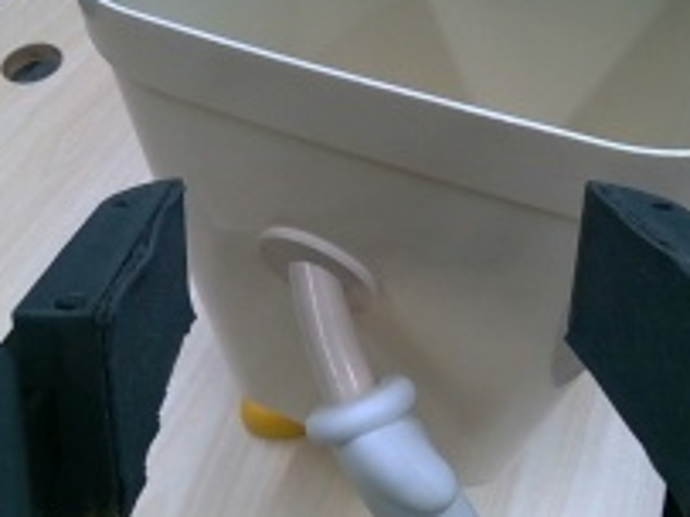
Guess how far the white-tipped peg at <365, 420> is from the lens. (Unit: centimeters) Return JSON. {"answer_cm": 17.9}
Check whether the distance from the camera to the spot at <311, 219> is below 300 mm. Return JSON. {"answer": true}
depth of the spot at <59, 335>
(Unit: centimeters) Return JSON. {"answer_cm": 7.1}
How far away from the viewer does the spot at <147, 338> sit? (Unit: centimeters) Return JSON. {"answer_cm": 8.5}
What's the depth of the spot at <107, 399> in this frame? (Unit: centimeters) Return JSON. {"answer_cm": 7.3}
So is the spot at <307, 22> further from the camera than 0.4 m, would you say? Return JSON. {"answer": false}
